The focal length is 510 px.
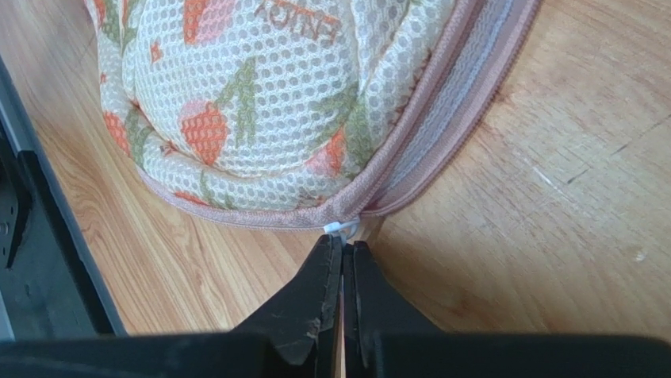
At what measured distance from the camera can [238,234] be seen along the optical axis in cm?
19.8

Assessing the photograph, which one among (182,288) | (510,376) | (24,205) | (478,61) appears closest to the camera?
(510,376)

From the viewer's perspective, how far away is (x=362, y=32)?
122 mm

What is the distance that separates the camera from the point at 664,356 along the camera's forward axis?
0.109 ft

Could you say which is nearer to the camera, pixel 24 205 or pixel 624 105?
pixel 624 105

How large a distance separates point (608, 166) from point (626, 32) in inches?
1.08

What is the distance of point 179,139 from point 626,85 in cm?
12.9

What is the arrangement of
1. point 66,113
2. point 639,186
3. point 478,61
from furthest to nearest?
point 66,113, point 478,61, point 639,186

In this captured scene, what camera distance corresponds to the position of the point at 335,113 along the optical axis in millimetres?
133

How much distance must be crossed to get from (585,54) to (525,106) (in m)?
0.017

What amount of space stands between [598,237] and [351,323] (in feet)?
0.187

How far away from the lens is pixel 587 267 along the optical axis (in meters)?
0.108

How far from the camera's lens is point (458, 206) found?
13.0 centimetres

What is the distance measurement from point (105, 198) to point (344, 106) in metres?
0.205

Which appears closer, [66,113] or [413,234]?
[413,234]

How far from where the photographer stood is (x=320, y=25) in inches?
5.03

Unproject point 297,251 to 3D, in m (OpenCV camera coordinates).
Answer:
(-0.013, 0.021, 0.175)

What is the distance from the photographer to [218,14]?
145 millimetres

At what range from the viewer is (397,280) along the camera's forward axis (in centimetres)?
14.4

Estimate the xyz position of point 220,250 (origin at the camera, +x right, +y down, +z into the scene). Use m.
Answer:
(-0.046, 0.025, 0.207)

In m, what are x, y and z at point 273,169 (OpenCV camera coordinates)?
(-0.018, -0.006, 0.149)

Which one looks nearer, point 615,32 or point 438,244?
point 615,32

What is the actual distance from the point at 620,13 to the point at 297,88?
0.251 ft
